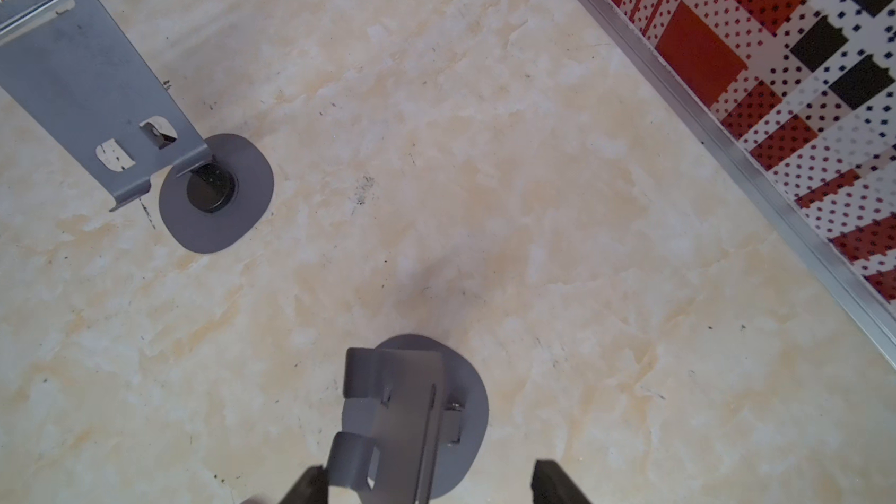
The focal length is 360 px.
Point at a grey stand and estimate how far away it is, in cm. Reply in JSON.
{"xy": [61, 57], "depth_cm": 16.6}
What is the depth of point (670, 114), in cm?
23.6
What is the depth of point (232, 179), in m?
0.256
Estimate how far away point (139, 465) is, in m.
0.223
